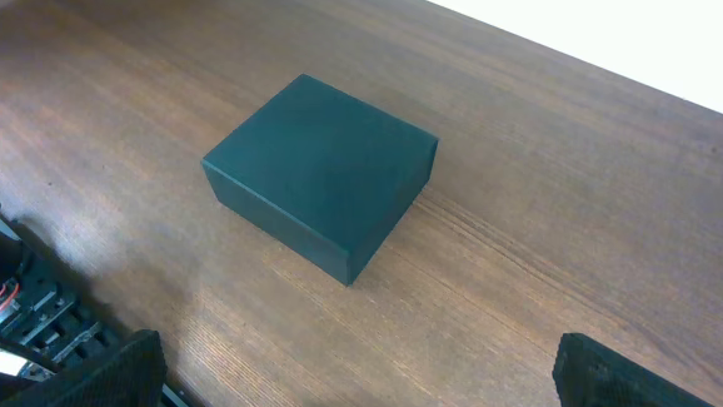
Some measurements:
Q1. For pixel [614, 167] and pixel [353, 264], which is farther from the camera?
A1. That would be pixel [614, 167].

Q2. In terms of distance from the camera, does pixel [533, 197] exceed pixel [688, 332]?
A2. yes

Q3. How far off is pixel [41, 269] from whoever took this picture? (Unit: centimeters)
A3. It's about 43.6 cm away.

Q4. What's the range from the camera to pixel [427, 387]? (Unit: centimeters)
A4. Around 39.9 cm.

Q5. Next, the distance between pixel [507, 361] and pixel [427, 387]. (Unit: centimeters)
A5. About 8.8 cm.

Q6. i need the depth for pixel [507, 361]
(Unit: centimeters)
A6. Its depth is about 41.3 cm.

